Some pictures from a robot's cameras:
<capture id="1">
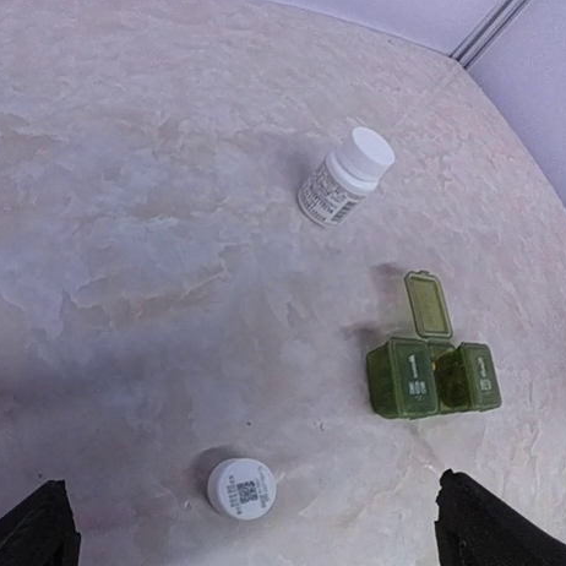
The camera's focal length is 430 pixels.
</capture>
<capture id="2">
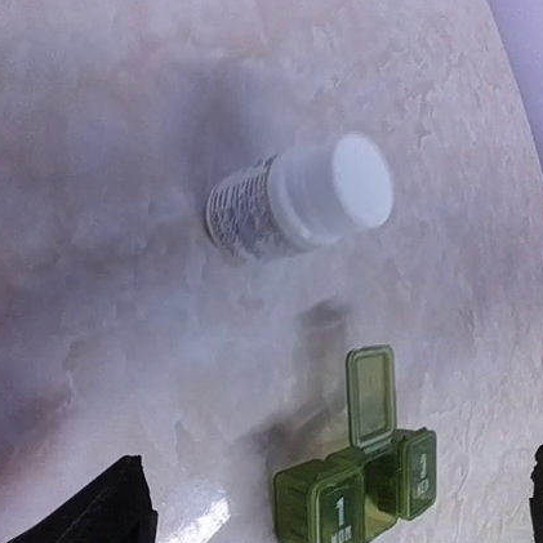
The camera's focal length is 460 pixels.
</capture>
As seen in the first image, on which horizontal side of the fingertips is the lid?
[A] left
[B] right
[B]
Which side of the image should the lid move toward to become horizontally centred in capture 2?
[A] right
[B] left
[B]
